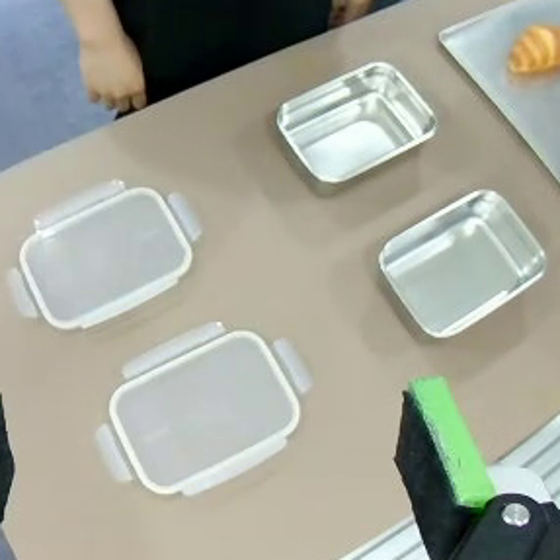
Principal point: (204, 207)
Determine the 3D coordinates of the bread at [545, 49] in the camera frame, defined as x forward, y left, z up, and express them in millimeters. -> [924, -491, 227]
